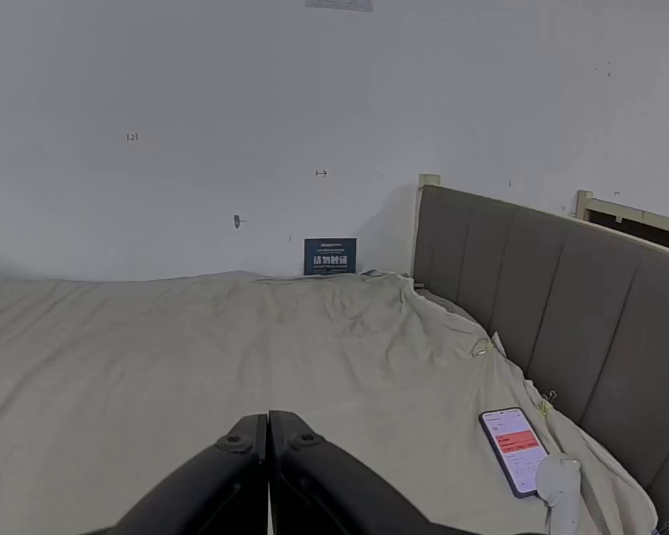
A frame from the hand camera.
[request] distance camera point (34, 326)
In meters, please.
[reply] It's roughly 0.67 meters from the lens.
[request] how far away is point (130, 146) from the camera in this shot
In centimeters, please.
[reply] I'd say 100 centimeters.
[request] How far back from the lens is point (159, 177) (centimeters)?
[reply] It's roughly 105 centimeters from the lens.
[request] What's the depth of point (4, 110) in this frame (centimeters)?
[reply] I'd say 84 centimeters.
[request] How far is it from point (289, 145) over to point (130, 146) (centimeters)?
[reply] Best guess: 51 centimeters.
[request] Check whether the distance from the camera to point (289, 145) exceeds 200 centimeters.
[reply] no
